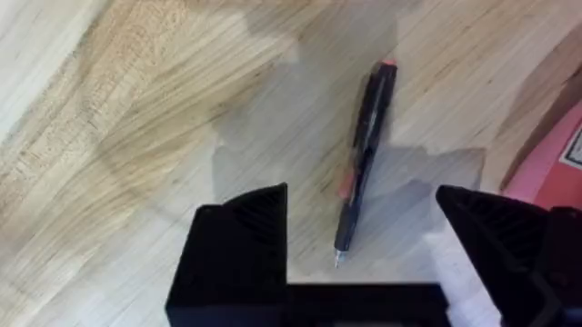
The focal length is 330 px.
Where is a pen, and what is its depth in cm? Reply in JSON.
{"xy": [383, 76], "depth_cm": 19.6}
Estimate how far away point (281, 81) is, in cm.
20.5
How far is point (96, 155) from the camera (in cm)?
21.9
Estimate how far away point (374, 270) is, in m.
0.25
